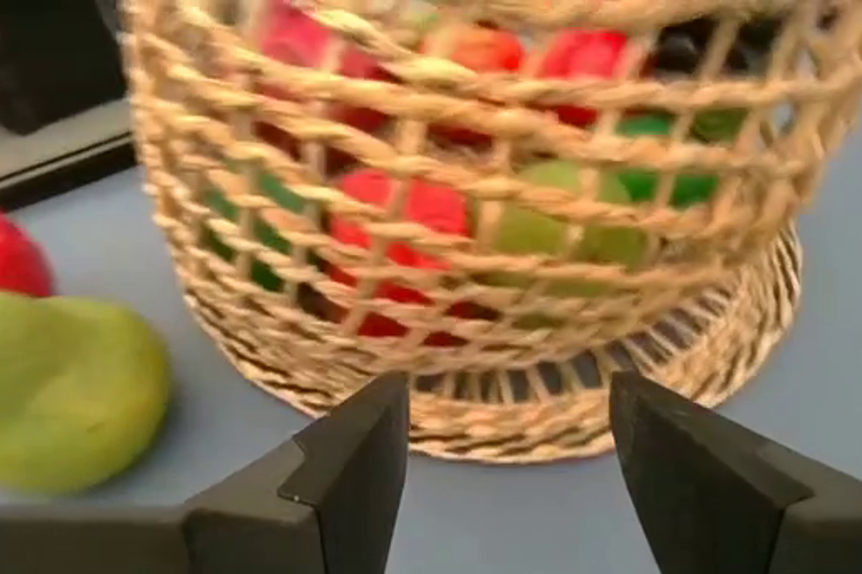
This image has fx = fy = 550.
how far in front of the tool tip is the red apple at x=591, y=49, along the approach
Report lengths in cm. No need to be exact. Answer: around 7 centimetres
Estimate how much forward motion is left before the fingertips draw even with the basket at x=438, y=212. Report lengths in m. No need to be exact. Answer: around 0.07 metres
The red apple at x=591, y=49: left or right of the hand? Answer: right
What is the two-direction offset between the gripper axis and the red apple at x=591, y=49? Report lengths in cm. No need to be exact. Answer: 3 centimetres right and 7 centimetres up
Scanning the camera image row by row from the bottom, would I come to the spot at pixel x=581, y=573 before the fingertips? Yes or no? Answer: yes
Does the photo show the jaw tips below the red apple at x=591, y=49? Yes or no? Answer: yes
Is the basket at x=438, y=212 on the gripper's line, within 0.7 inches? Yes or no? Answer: no
